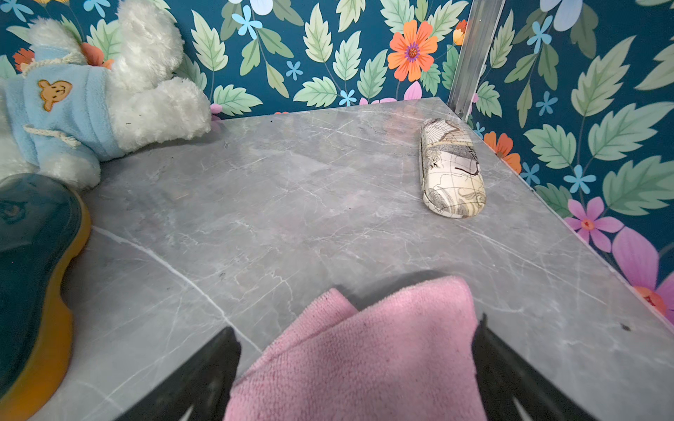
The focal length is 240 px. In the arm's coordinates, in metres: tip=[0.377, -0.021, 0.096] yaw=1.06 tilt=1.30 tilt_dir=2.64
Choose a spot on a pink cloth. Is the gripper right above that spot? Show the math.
Pink cloth: pixel (382, 363)
Spot straight below the gripper: (350, 377)
Offset right in the picture ≈ 0.018 m
Offset up in the picture ≈ 0.007 m
Picture right, in the arm's axes = (cos(yaw), sin(yaw)) = (cos(1.06), sin(1.06)) = (0.489, 0.872)
Picture up, in the arm's axes = (-sin(yaw), cos(yaw)) = (-0.872, 0.489)
Move = offset right * picture right + offset up * picture up = 0.018 * (0.489, 0.872) + 0.007 * (-0.872, 0.489) = (0.003, 0.019) m
New position = tip + move = (0.377, -0.021) + (0.003, 0.019) = (0.380, -0.002) m
Distance to move = sqrt(0.003^2 + 0.019^2) = 0.019 m
Lined up (within 0.02 m)? 0.019 < 0.02, so yes
